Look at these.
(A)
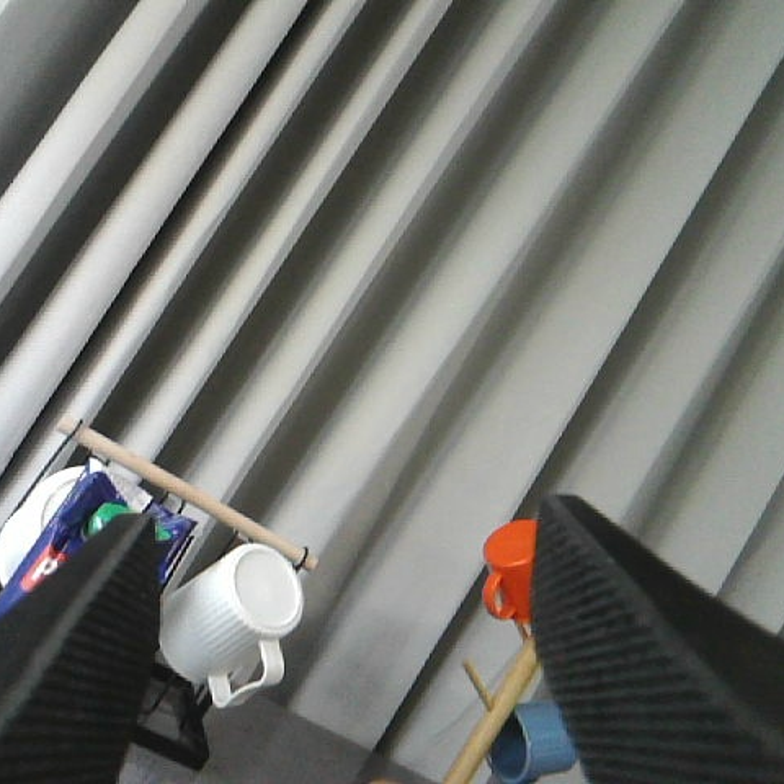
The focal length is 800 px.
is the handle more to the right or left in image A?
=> Left
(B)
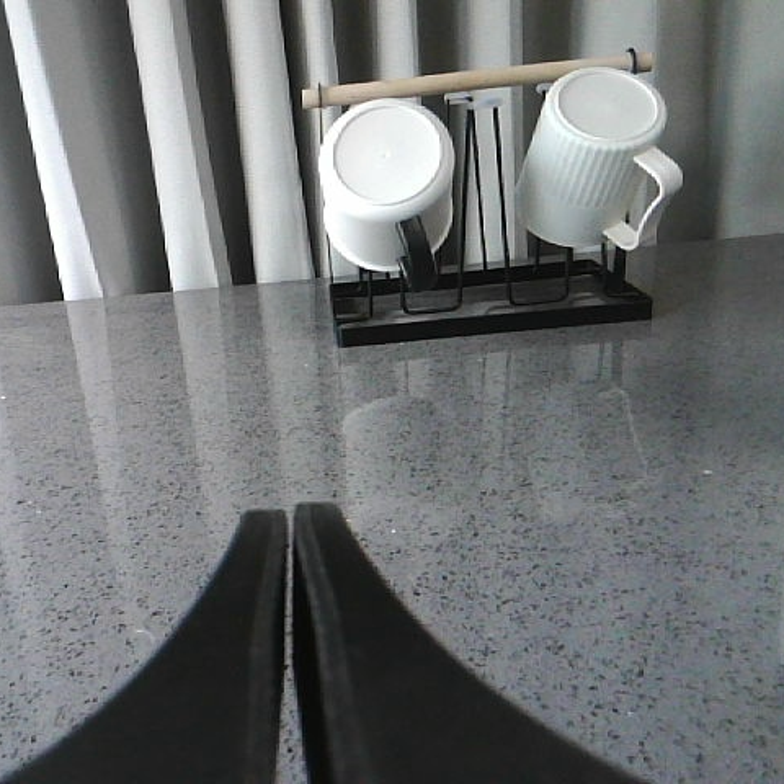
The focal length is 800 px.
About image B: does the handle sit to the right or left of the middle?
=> Right
